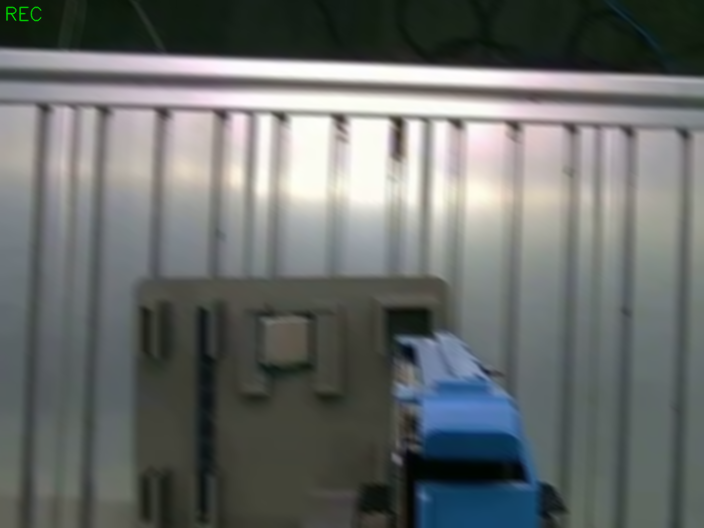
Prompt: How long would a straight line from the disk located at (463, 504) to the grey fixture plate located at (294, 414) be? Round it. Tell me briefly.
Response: Around 35 cm.

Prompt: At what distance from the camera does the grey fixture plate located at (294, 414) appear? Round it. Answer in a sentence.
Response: I'd say 46 cm.

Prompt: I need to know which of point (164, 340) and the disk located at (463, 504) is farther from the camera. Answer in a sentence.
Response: That's point (164, 340).

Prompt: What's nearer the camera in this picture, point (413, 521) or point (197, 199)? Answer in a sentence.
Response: Point (413, 521) is closest.

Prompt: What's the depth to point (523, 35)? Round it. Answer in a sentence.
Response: The camera is 129 cm from point (523, 35).

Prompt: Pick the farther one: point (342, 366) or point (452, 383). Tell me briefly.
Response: point (342, 366)

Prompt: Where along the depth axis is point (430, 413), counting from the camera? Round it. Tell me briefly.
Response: 13 cm from the camera.

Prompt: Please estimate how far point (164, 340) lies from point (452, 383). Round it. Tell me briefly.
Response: Around 35 cm.

